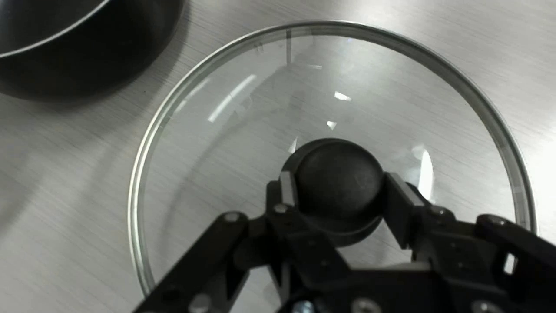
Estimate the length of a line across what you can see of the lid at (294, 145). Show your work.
Physical size: about 22.8 cm
Edges: (133, 172), (497, 113)
Size in pixels = sqrt((497 - 133)^2 + (172 - 113)^2) = 369 px
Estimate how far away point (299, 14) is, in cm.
32.7
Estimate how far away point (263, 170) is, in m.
0.29
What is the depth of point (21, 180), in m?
0.31
